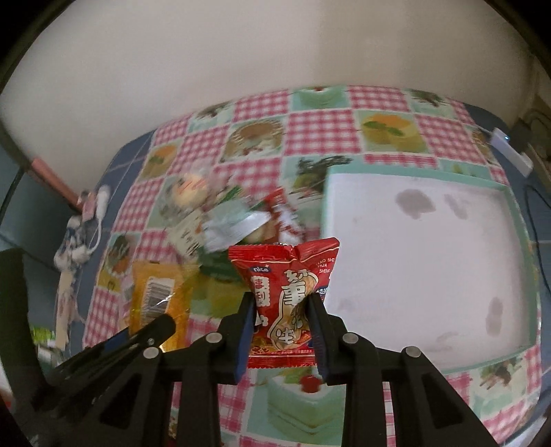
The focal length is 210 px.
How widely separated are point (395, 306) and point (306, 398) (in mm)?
126

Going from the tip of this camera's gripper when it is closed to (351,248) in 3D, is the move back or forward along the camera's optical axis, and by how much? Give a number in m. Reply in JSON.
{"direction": "forward", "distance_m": 0.090}

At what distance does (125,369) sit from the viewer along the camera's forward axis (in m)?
0.052

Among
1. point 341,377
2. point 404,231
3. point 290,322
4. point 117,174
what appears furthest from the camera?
point 117,174

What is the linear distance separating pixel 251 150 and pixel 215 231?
0.196 metres

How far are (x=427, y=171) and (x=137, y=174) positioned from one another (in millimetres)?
585

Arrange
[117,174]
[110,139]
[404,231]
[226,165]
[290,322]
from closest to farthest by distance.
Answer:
1. [290,322]
2. [404,231]
3. [226,165]
4. [117,174]
5. [110,139]

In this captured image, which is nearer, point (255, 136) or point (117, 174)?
point (255, 136)

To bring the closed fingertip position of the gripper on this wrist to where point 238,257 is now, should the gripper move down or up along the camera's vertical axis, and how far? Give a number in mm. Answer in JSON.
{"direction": "up", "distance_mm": 28}

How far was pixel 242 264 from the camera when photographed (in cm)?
11.5

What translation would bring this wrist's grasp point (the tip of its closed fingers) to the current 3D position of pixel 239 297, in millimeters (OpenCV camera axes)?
(-45, 26, 100)

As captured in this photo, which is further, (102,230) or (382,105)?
(102,230)

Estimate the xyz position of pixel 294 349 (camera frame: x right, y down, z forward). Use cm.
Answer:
(0.9, 6.1, 11.0)

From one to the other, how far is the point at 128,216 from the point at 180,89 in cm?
35.9

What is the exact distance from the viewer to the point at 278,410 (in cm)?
16.0

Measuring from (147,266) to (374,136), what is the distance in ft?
1.149

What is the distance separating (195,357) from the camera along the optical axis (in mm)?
65

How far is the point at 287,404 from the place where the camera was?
162 mm

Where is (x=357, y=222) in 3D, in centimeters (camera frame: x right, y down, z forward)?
(9.0, -2.2, 22.9)

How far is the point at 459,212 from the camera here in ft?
0.649

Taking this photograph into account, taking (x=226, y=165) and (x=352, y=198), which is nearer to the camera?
(x=352, y=198)

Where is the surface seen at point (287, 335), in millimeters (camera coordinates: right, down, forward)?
(5, 51, 107)

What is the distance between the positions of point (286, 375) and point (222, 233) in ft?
0.508

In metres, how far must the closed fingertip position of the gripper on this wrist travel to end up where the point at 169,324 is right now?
0.094

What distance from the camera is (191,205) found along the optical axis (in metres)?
0.283

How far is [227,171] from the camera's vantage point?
32.5 centimetres

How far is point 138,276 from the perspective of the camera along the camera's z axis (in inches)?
5.94
